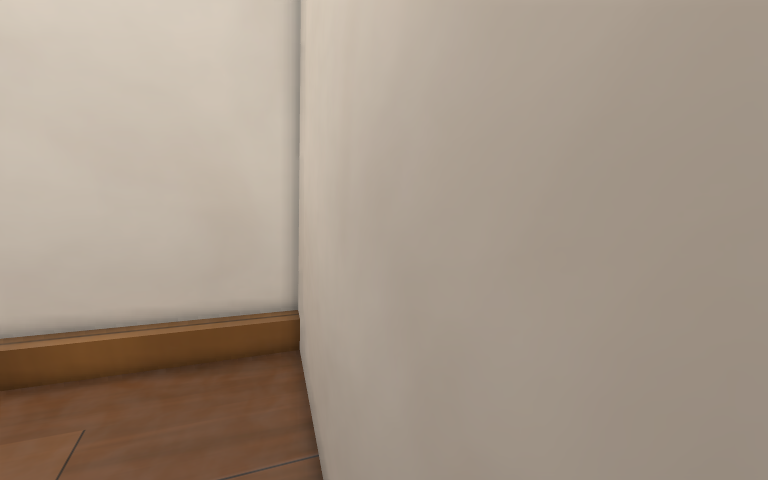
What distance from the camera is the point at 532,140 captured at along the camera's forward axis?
0.318 ft

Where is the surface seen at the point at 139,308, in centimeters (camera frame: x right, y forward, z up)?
(-47.6, 64.5, -13.3)

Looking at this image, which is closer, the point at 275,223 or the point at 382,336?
the point at 382,336

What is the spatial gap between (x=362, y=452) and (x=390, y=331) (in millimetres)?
141

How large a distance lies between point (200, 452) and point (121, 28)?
657mm

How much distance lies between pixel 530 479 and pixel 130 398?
720mm

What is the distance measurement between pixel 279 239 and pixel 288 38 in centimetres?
37.4

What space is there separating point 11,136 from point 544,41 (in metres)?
0.744

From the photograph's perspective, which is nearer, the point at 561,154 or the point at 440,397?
the point at 561,154

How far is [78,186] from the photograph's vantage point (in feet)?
1.810

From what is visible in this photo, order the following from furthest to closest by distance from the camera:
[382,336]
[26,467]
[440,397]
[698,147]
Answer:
[26,467], [382,336], [440,397], [698,147]

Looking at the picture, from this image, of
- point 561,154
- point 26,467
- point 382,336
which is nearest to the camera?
point 561,154

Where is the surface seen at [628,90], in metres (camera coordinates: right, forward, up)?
(0.053, 0.072, 0.032)

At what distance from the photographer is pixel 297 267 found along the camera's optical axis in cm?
72.7

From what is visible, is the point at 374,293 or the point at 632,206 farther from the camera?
the point at 374,293

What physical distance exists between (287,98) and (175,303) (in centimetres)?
46.0

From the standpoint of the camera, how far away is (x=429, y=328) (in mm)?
160

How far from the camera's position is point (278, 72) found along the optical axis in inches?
23.45

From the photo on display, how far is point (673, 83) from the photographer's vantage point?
2.51 inches

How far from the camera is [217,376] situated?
652mm

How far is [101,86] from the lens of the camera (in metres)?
0.521

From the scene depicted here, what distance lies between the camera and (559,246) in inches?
3.51

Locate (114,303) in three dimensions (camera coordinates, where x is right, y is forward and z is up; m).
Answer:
(-0.510, 0.628, -0.120)
